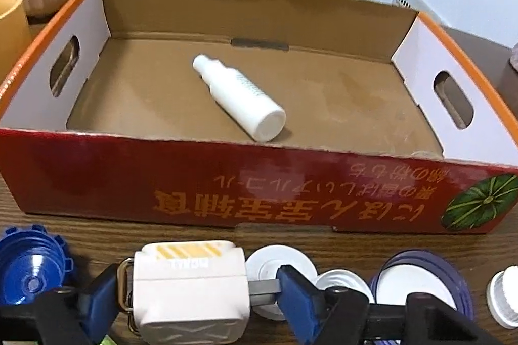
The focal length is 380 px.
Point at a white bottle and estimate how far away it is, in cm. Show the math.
Pixel: (240, 95)
Edges: (223, 109), (251, 81)
Size in the image = √((251 - 223)² + (109 - 81)²) = 40 px
Physical size ≈ 2.9 cm
Depth = focal length · physical size / size in the image = 380 · 2.9 / 40 = 27.6 cm
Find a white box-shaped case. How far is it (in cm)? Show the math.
Pixel: (189, 301)
Edges: (131, 296), (248, 291)
Size in the image = √((248 - 131)² + (296 - 291)²) = 117 px
Physical size ≈ 4.4 cm
Depth = focal length · physical size / size in the image = 380 · 4.4 / 117 = 14.3 cm
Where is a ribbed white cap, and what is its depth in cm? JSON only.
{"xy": [515, 294], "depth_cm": 16.8}
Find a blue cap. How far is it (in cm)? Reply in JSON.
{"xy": [24, 273], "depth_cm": 18.3}
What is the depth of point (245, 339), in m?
0.17
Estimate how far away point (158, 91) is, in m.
0.30
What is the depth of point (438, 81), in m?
0.29
